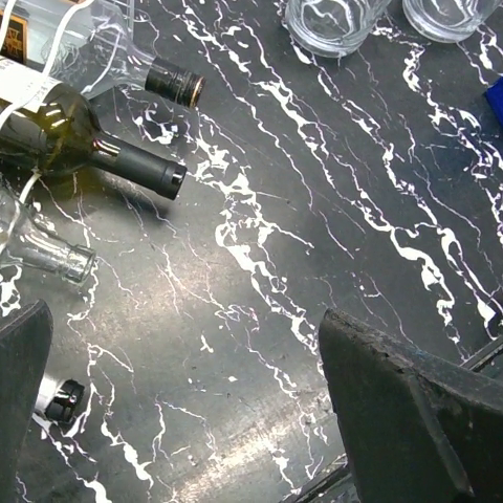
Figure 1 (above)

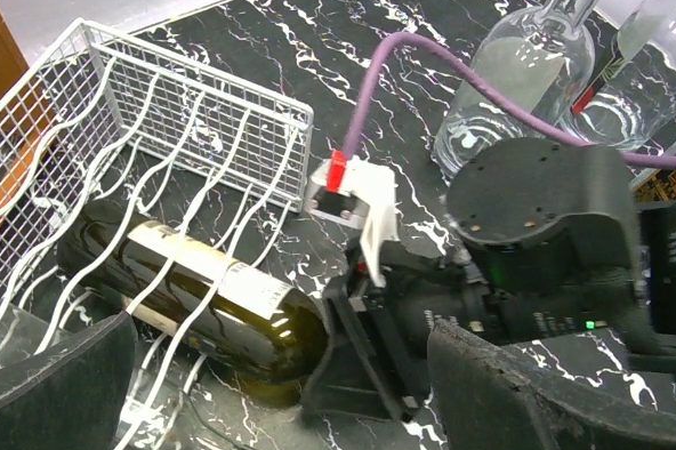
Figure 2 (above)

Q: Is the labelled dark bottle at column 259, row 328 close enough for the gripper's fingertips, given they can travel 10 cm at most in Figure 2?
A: Nope.
